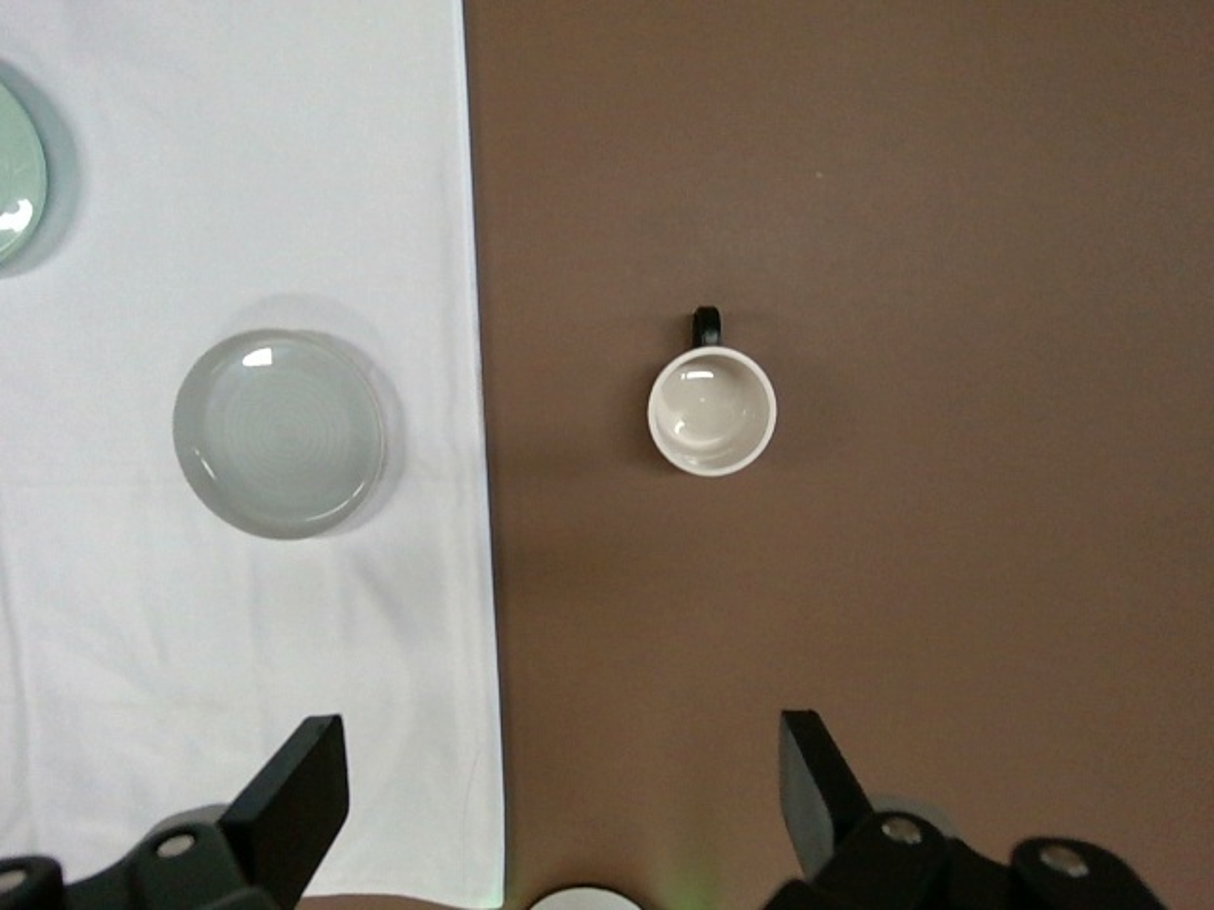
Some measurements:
the cup seen at <714, 397> depth value	618 mm
the plate seen at <279, 446> camera distance	636 mm
the plate seen at <279, 446> breadth	181 mm
